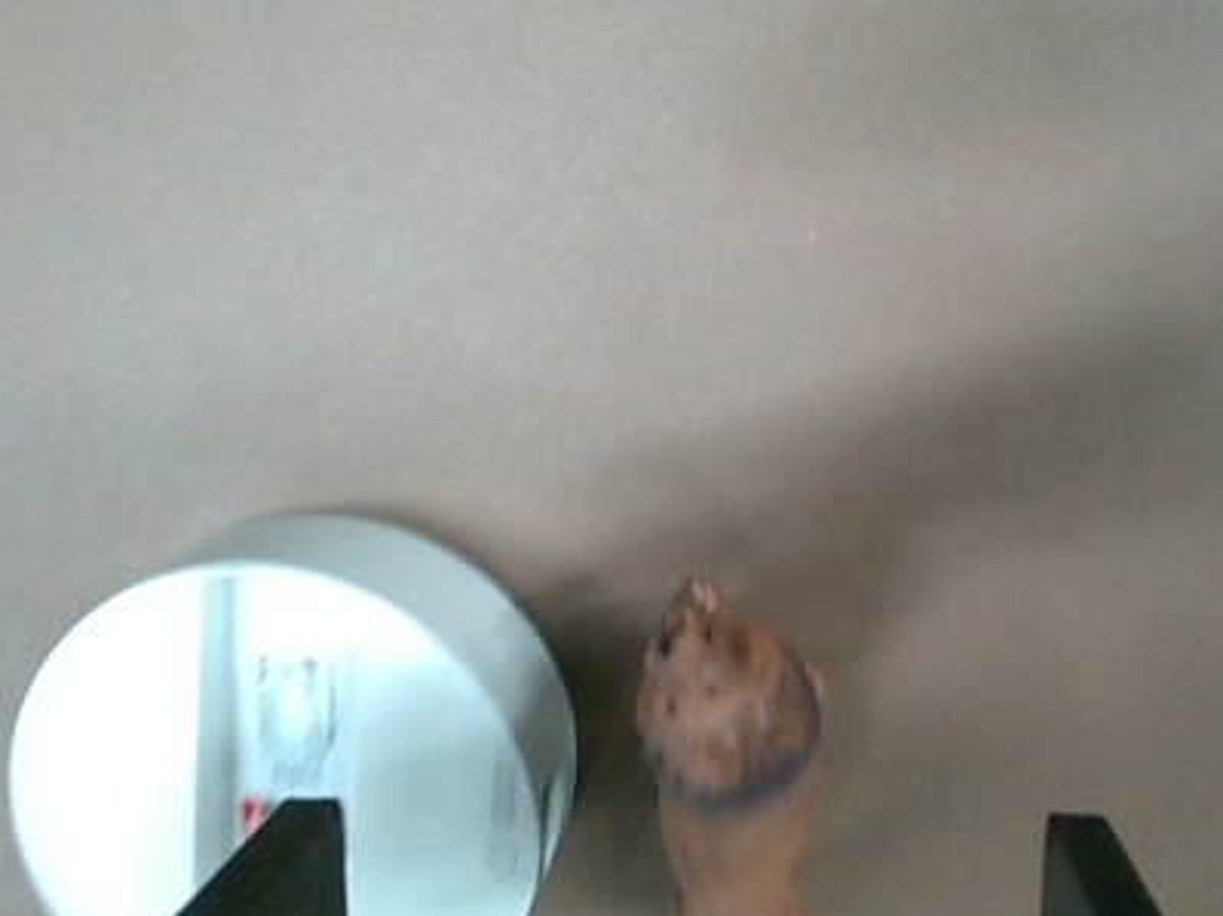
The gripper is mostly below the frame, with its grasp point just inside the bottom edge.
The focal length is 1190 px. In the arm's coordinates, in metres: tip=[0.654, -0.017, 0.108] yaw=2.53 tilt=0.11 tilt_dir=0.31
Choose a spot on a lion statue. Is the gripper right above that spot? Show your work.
Lion statue: at (737, 801)
Where the gripper would land: (722, 762)
Error right in the picture ≈ 0.003 m
Error up in the picture ≈ -0.009 m
Picture right, in the arm's axes = (cos(yaw), sin(yaw)) = (cos(2.53), sin(2.53)) = (-0.819, 0.574)
Picture up, in the arm's axes = (-sin(yaw), cos(yaw)) = (-0.574, -0.819)
Move = error right * picture right + error up * picture up = 0.003 * (-0.819, 0.574) + (-0.009) * (-0.574, -0.819) = (0.003, 0.009) m
Target = tip + move = (0.654, -0.017) + (0.003, 0.009) = (0.657, -0.008) m
Distance to move = sqrt(0.003^2 + 0.009^2) = 0.009 m
Lined up (within 0.02 m)? 0.009 < 0.02, so yes
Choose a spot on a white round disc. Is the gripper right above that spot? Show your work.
White round disc: at (418, 785)
Where the gripper would land: (722, 762)
Error right in the picture ≈ -0.069 m
Error up in the picture ≈ -0.025 m
Picture right, in the arm's axes = (cos(yaw), sin(yaw)) = (cos(2.53), sin(2.53)) = (-0.819, 0.574)
Picture up, in the arm's axes = (-sin(yaw), cos(yaw)) = (-0.574, -0.819)
Move = error right * picture right + error up * picture up = -0.069 * (-0.819, 0.574) + (-0.025) * (-0.574, -0.819) = (0.071, -0.019) m
Target = tip + move = (0.654, -0.017) + (0.071, -0.019) = (0.725, -0.036) m
Distance to move = sqrt(0.071^2 + (-0.019)^2) = 0.073 m
Lined up (within 0.02 m)? 0.073 >= 0.02, so no
